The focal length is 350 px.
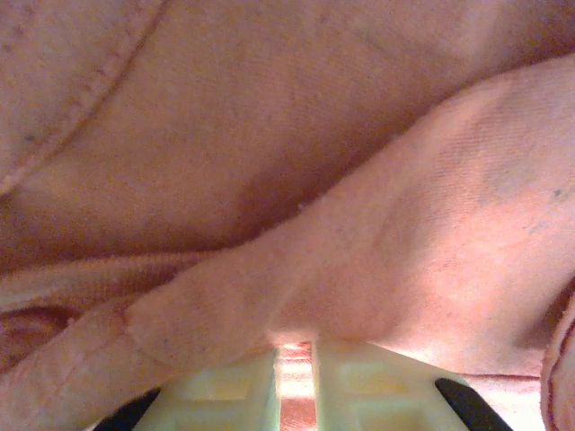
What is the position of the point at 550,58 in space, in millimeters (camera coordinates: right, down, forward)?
(45, -28, 61)

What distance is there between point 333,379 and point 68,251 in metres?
0.06

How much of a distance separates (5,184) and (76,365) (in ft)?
0.11

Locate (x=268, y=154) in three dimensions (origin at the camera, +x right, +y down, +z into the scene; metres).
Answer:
(-0.004, -0.010, 0.058)

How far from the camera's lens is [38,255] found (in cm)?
6.2

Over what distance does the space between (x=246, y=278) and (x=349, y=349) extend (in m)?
0.03

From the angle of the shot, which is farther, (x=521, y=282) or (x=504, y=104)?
(x=521, y=282)

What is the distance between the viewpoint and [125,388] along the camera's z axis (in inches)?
2.39

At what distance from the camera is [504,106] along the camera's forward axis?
6.3 centimetres

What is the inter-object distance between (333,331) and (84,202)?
60 millimetres

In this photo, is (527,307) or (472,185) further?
(527,307)

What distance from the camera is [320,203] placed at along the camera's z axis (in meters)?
0.07

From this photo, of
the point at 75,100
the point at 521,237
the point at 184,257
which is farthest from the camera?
the point at 521,237

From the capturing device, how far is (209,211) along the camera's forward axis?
0.06 meters

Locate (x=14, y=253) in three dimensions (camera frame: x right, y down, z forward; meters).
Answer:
(-0.048, 0.007, 0.060)

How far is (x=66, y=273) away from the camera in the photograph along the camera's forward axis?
64 millimetres

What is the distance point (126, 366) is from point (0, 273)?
0.03 metres

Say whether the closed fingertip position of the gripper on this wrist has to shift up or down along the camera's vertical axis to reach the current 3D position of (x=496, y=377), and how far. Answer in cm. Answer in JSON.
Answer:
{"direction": "down", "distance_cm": 2.0}

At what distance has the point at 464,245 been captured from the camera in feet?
0.28

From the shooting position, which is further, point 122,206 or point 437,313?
point 437,313

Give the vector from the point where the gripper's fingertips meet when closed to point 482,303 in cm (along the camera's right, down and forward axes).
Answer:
(5.2, -1.0, 0.4)

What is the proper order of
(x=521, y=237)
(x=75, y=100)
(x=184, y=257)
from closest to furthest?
(x=75, y=100) < (x=184, y=257) < (x=521, y=237)

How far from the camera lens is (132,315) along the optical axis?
6.4cm

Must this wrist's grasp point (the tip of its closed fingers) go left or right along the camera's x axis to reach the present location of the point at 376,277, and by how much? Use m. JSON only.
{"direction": "right", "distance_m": 0.019}

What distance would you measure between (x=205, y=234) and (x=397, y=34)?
4.6 centimetres

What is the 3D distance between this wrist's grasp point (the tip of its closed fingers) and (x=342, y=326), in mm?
16

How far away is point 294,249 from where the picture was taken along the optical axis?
7.0 cm
